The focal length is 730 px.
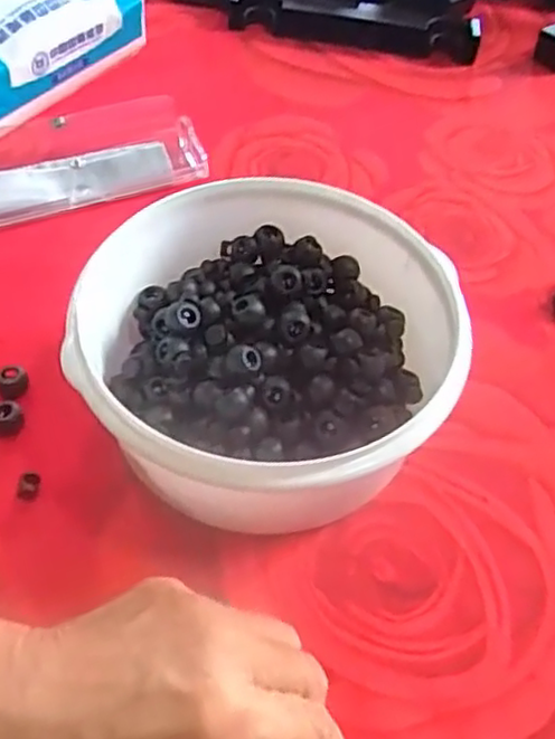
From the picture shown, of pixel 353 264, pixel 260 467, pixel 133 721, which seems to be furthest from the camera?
pixel 353 264

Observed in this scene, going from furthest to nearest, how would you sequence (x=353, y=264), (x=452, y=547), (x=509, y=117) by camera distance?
(x=509, y=117) > (x=353, y=264) > (x=452, y=547)

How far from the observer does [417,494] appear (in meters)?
0.333

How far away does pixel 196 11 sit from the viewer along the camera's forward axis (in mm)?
579

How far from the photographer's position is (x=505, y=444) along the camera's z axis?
0.353 m

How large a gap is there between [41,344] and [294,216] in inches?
5.71

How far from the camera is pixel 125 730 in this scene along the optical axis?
0.675 feet

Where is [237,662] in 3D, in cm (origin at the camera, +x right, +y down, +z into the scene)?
(-1.2, 8.8, 22.3)

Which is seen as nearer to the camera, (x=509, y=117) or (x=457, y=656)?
(x=457, y=656)

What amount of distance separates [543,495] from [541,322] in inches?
4.24

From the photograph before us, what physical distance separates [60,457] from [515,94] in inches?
16.55

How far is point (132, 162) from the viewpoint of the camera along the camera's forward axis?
0.443 m

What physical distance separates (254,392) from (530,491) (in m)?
0.137

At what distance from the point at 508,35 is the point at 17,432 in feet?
1.619

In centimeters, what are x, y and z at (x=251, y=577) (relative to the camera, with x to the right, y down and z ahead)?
(-1.1, 8.8, 31.2)

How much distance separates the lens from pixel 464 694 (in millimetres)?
287

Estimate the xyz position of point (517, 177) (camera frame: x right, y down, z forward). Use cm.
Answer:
(15.7, -12.6, 47.6)

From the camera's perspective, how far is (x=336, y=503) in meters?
0.312

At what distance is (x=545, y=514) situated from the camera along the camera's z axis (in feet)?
1.098

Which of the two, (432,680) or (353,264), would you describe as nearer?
(432,680)

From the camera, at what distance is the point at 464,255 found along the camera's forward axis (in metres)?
0.430

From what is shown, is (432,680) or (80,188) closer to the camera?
(432,680)

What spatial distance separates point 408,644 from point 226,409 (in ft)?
0.395
